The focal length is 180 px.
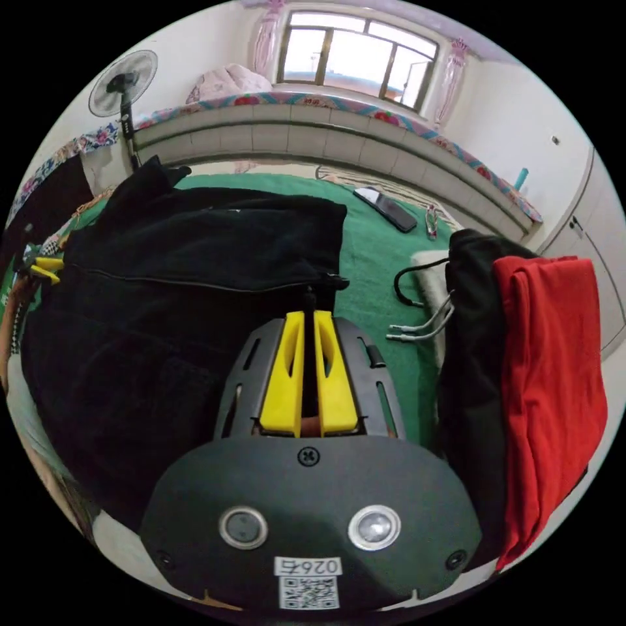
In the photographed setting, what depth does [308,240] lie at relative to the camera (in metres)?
0.267

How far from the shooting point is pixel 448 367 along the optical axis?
7.41 inches

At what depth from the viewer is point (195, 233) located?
22.3 cm

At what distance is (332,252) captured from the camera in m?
0.276

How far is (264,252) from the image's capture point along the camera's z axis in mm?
235

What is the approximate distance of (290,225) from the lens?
27.3cm

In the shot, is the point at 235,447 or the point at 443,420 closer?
the point at 235,447

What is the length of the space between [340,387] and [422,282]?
0.287 meters

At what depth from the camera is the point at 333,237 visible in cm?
29.2

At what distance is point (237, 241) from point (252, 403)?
0.238 metres

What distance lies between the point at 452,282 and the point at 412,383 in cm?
14.7

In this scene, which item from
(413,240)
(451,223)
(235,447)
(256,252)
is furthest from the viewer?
(451,223)

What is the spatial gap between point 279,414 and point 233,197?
1.330 feet

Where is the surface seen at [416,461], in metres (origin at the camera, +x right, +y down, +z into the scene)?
(0.031, 0.044, 0.041)

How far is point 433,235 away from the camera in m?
0.403

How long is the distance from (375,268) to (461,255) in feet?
0.478

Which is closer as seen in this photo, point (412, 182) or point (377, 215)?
point (377, 215)

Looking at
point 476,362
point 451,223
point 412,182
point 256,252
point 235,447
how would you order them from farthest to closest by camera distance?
point 412,182 → point 451,223 → point 256,252 → point 476,362 → point 235,447

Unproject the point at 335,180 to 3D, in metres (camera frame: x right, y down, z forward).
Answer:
(0.068, -0.461, 0.514)

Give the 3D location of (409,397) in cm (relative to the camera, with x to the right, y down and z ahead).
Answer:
(11.9, 10.1, 20.3)

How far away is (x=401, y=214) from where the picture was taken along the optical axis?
0.421 m

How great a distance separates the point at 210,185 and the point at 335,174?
1.419ft

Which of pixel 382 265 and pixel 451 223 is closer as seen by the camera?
pixel 382 265
